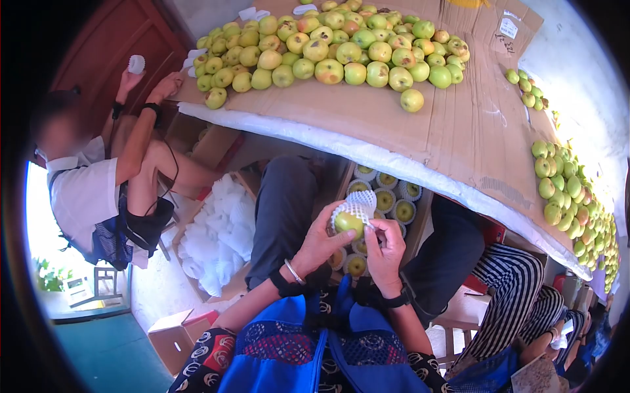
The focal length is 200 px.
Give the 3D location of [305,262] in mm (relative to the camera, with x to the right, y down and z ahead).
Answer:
(-47, 99, 320)

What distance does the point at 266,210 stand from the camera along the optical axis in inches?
14.31

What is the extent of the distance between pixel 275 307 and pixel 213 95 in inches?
20.77

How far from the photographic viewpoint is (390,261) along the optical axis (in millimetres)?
320

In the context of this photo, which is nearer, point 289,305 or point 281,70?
point 289,305

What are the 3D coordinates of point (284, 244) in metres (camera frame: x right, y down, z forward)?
(-0.093, 0.078, 0.366)

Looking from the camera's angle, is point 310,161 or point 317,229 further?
point 310,161

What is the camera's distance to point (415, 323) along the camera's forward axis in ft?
1.007

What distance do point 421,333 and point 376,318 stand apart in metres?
0.112

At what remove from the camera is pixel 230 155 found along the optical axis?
2.826ft

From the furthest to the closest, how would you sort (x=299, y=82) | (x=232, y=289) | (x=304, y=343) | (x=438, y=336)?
1. (x=438, y=336)
2. (x=232, y=289)
3. (x=299, y=82)
4. (x=304, y=343)

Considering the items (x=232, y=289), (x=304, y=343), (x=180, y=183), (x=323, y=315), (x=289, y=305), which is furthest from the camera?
(x=180, y=183)

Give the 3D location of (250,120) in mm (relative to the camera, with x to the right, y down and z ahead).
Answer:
(-211, -208, 447)

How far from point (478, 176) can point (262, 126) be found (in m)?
0.535

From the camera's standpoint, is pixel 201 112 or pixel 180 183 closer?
pixel 201 112

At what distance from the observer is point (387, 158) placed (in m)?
0.418

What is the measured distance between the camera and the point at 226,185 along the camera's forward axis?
0.562 m

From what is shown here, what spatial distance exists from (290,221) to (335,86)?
353 millimetres

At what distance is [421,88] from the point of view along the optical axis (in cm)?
44.9

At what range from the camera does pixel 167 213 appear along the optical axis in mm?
645

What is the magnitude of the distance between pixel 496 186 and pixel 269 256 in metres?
0.550

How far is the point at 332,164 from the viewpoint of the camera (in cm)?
81.0

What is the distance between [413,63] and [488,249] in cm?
62.7
